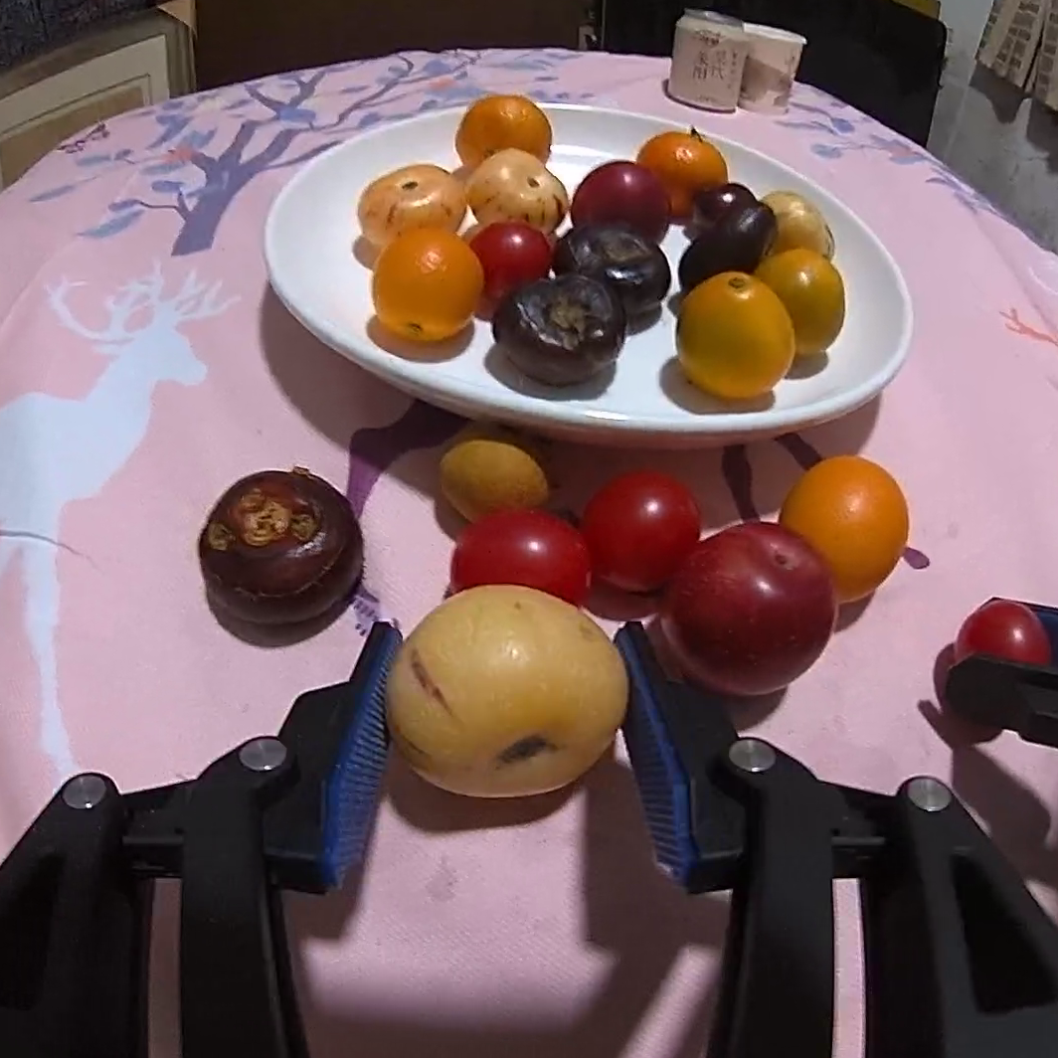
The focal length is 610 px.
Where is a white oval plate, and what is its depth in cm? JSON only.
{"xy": [863, 352], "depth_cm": 18.7}
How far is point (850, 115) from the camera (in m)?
0.483
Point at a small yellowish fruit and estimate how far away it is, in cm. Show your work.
Location: (492, 476)
Endpoints: (438, 483), (539, 462)
Size in pixels = √((539 - 438)² + (483 - 462)²) = 103 px
True size ≈ 2.6 cm
Distance from the camera = focal length · true size / size in pixels = 610 · 2.6 / 103 = 15.4 cm
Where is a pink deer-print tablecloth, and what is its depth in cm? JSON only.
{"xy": [18, 630], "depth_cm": 12.1}
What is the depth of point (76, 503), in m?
0.154
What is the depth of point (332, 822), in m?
0.068
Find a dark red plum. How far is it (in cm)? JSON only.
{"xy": [749, 608], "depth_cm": 11.1}
